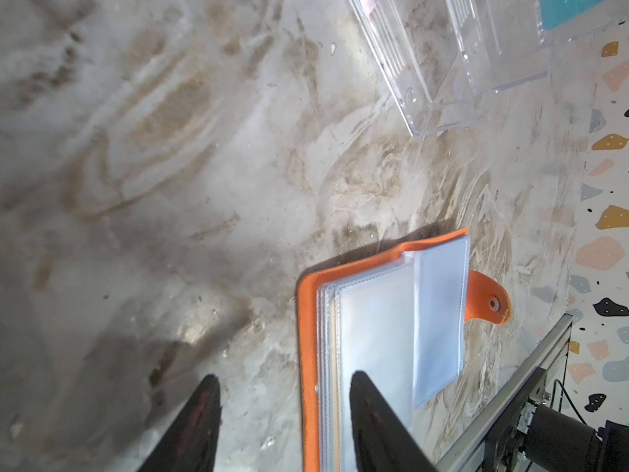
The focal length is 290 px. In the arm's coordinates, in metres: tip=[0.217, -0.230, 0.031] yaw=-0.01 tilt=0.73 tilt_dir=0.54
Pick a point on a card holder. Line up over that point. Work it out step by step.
Card holder: at (306, 358)
Where the gripper would land: (245, 362)
Gap right in the image ≈ 0.028 m
Gap up in the image ≈ -0.006 m
Image right, in the arm's axes = (cos(yaw), sin(yaw)) = (cos(-0.01), sin(-0.01)) = (1.000, -0.010)
Image up, in the arm's axes = (-sin(yaw), cos(yaw)) = (0.010, 1.000)
Move = gap right * image right + gap up * image up = 0.028 * (1.000, -0.010) + (-0.006) * (0.010, 1.000) = (0.028, -0.006) m
Goal = tip + move = (0.217, -0.230) + (0.028, -0.006) = (0.245, -0.236) m
Distance to move = sqrt(0.028^2 + (-0.006)^2) = 0.029 m
Lined up to begin with (within 0.02 m)? 0.029 >= 0.02, so no
